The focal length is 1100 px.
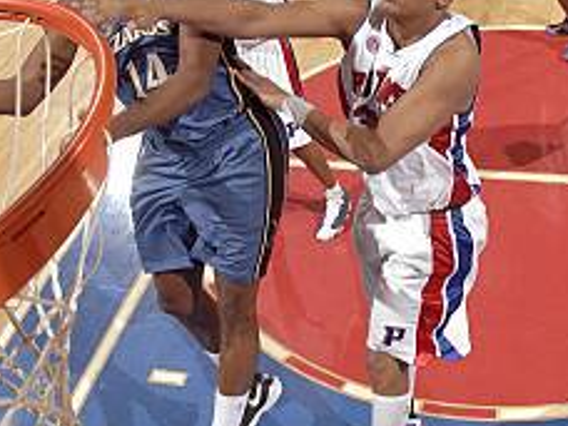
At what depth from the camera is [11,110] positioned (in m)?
4.07

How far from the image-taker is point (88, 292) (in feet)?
19.7

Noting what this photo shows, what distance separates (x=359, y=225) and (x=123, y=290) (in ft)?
7.29

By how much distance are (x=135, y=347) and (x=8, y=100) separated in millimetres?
1893

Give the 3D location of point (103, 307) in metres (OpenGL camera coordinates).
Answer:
(-0.91, -0.48, -5.92)

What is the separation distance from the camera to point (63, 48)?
12.6 ft

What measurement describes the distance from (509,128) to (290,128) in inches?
68.2

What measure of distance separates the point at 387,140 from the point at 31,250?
47.6 inches

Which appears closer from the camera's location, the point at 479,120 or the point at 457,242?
the point at 457,242

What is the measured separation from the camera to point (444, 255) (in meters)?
4.03

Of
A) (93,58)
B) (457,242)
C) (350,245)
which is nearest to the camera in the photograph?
(93,58)

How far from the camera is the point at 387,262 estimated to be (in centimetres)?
402

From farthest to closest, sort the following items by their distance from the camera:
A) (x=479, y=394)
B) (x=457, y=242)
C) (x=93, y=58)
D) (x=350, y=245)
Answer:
1. (x=350, y=245)
2. (x=479, y=394)
3. (x=457, y=242)
4. (x=93, y=58)

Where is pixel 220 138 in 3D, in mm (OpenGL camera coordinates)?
(-234, 285, -4274)

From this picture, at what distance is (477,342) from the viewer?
5305 millimetres

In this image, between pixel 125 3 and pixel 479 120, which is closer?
pixel 125 3

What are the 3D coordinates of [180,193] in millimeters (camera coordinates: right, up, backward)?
(-383, 77, -4310)

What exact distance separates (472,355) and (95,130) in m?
2.76

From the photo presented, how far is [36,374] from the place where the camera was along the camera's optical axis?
12.6ft

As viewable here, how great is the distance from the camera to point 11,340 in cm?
530

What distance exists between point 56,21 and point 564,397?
9.29ft

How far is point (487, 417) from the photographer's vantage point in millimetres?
4894
